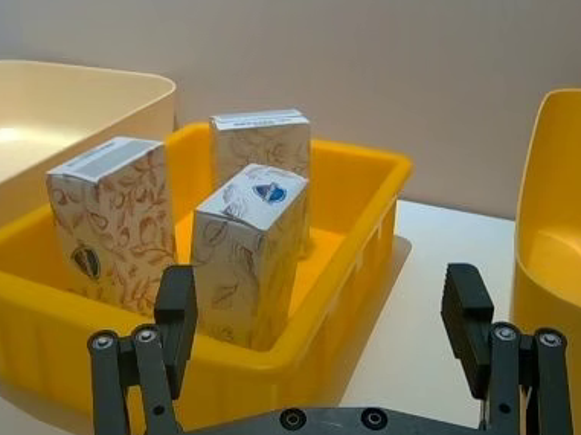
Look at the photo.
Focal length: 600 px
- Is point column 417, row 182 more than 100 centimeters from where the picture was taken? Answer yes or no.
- no
